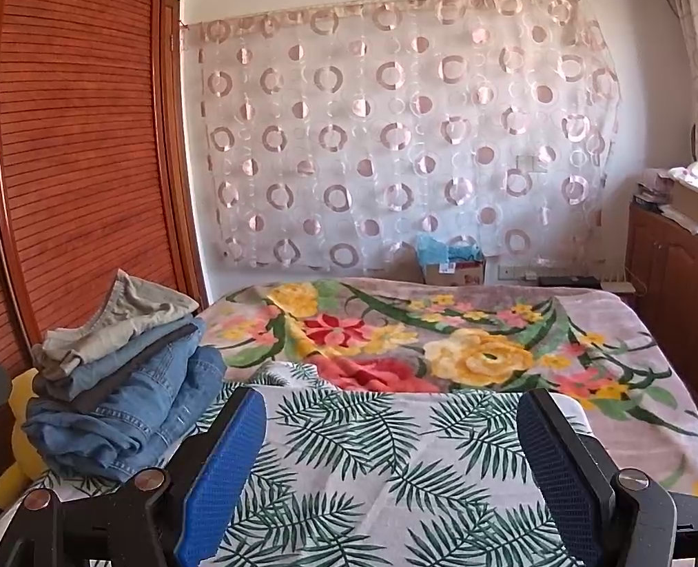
### What's the spatial distance between the point at (300, 459) and the point at (376, 460) (m)? Leave out the unit.
0.09

### I'm trying to tell which is farther from the camera, the point at (300, 459) or the point at (263, 78).
point at (263, 78)

### Could you check if the point at (276, 173) is closer to the camera than 1 meter?
no

### If I'm looking through this camera, how far away is the point at (320, 157) (m)? Leave out the unit.
2.15

### Determine whether the point at (380, 351) is positioned at a distance of less than 2 meters from the camera.
yes

